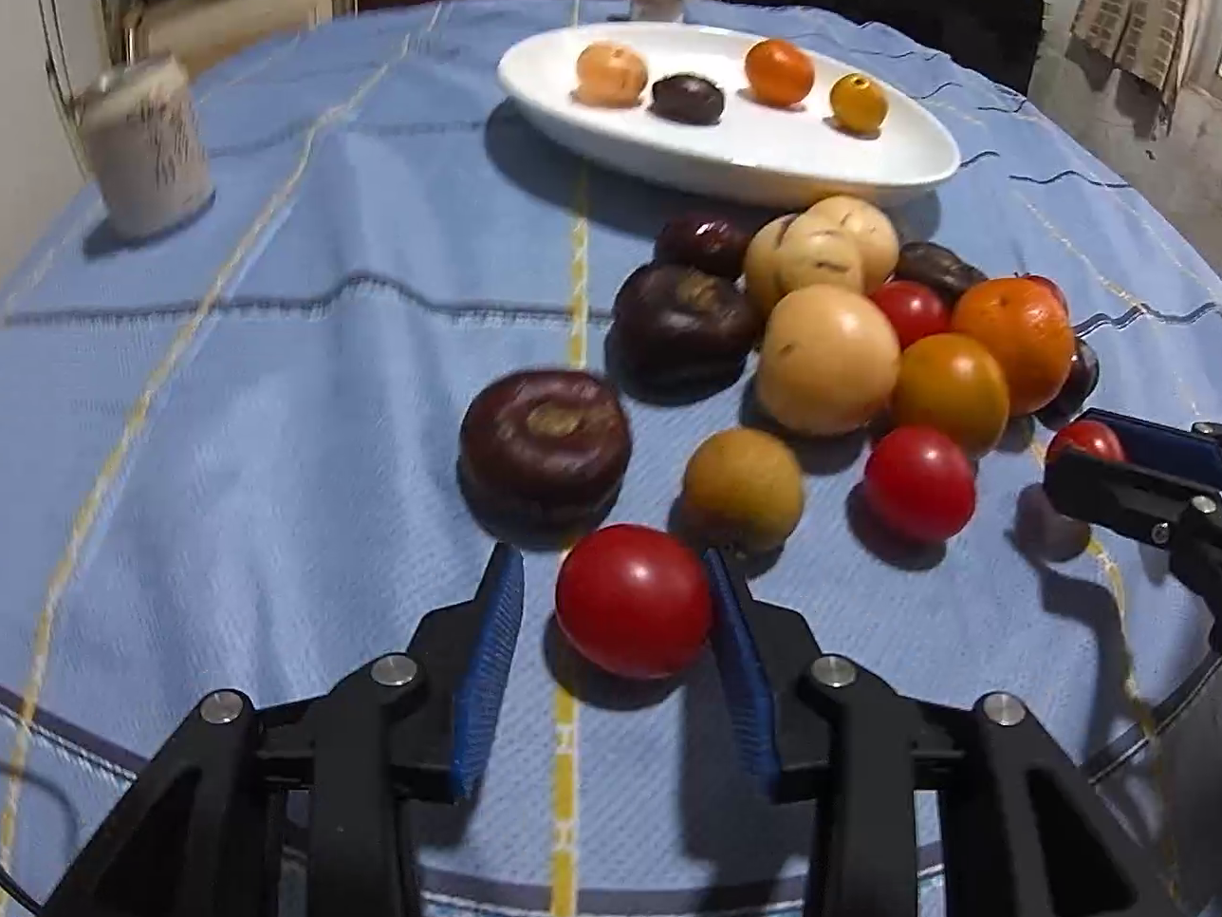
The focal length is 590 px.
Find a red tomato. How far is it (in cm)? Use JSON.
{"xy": [635, 602], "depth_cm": 10.0}
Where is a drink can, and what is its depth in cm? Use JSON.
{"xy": [146, 149], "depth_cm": 18.9}
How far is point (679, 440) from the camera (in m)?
0.158
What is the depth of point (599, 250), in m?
0.216
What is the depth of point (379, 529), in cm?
13.1
